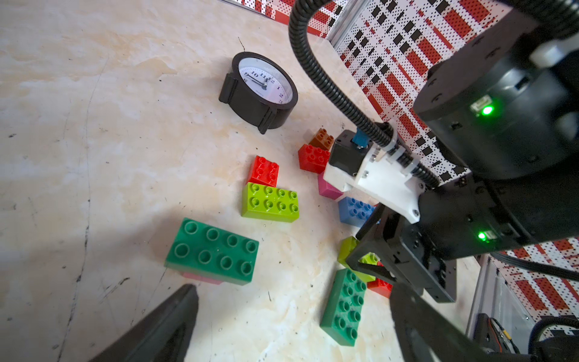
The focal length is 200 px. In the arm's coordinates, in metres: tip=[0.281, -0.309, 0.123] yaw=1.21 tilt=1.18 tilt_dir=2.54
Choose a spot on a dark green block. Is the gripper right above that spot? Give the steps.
Dark green block: at (212, 253)
Going straight down, the gripper lands at: (225, 315)
Error right in the picture ≈ -0.028 m
Error up in the picture ≈ 0.033 m
Picture right, in the arm's axes = (cos(yaw), sin(yaw)) = (cos(1.21), sin(1.21)) = (0.353, 0.936)
Picture up, in the arm's axes = (-sin(yaw), cos(yaw)) = (-0.936, 0.353)
Move = error right × picture right + error up × picture up = -0.028 × (0.353, 0.936) + 0.033 × (-0.936, 0.353) = (-0.041, -0.015) m
New position = tip + move = (0.281, -0.309) + (-0.041, -0.015) = (0.240, -0.324) m
Distance to move = √((-0.041)² + (-0.015)²) = 0.044 m
Lined up (within 0.02 m)? 0.044 ≥ 0.02, so no
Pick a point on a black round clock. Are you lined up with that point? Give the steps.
Black round clock: at (264, 89)
Going straight down, the gripper lands at: (225, 315)
Error right in the picture ≈ -0.004 m
Error up in the picture ≈ 0.265 m
Picture right, in the arm's axes = (cos(yaw), sin(yaw)) = (cos(1.21), sin(1.21)) = (0.353, 0.936)
Picture up, in the arm's axes = (-sin(yaw), cos(yaw)) = (-0.936, 0.353)
Move = error right × picture right + error up × picture up = -0.004 × (0.353, 0.936) + 0.265 × (-0.936, 0.353) = (-0.249, 0.090) m
New position = tip + move = (0.281, -0.309) + (-0.249, 0.090) = (0.032, -0.219) m
Distance to move = √((-0.249)² + 0.090²) = 0.265 m
Lined up (within 0.02 m)? 0.265 ≥ 0.02, so no
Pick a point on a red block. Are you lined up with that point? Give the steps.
Red block: at (314, 157)
Going straight down, the gripper lands at: (225, 315)
Error right in the picture ≈ 0.086 m
Error up in the picture ≈ 0.185 m
Picture right, in the arm's axes = (cos(yaw), sin(yaw)) = (cos(1.21), sin(1.21)) = (0.353, 0.936)
Picture up, in the arm's axes = (-sin(yaw), cos(yaw)) = (-0.936, 0.353)
Move = error right × picture right + error up × picture up = 0.086 × (0.353, 0.936) + 0.185 × (-0.936, 0.353) = (-0.143, 0.146) m
New position = tip + move = (0.281, -0.309) + (-0.143, 0.146) = (0.138, -0.163) m
Distance to move = √((-0.143)² + 0.146²) = 0.204 m
Lined up (within 0.02 m)? 0.204 ≥ 0.02, so no
